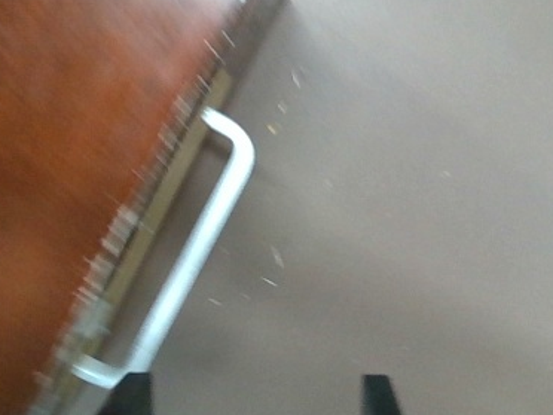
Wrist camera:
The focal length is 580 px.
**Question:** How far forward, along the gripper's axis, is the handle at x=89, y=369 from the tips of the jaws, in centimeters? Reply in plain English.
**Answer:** The fingertips would come level with the handle at x=89, y=369 after a forward move of 15 centimeters.

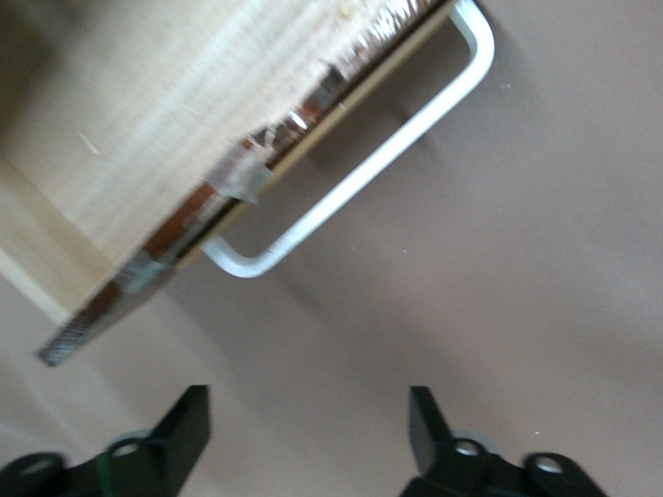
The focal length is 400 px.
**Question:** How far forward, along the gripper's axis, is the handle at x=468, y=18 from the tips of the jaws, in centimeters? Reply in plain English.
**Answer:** The fingertips would come level with the handle at x=468, y=18 after a forward move of 2 centimeters.

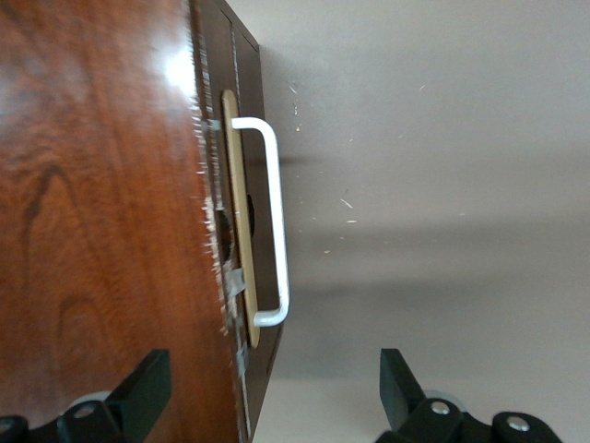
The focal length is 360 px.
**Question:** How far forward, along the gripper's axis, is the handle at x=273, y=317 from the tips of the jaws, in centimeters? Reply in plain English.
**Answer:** The fingertips would come level with the handle at x=273, y=317 after a forward move of 13 centimeters.

